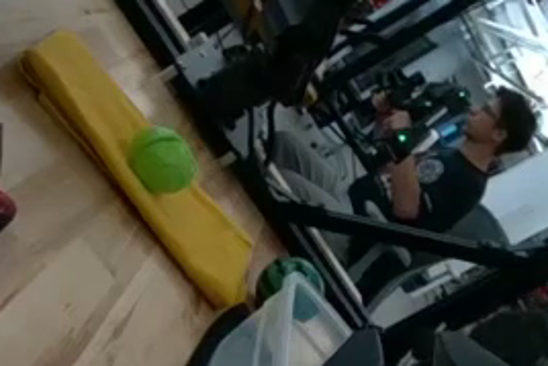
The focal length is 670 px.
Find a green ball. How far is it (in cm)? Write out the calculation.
Location: (160, 160)
Edges: (141, 134), (183, 187)
Size in the image = √((183 - 141)² + (187 - 134)²) = 68 px
Real size ≈ 4.9 cm
Distance from the camera = focal length · real size / size in the image = 670 · 4.9 / 68 = 48.3 cm
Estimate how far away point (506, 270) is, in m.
0.837
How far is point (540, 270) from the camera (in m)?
0.819
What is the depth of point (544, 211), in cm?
459.3
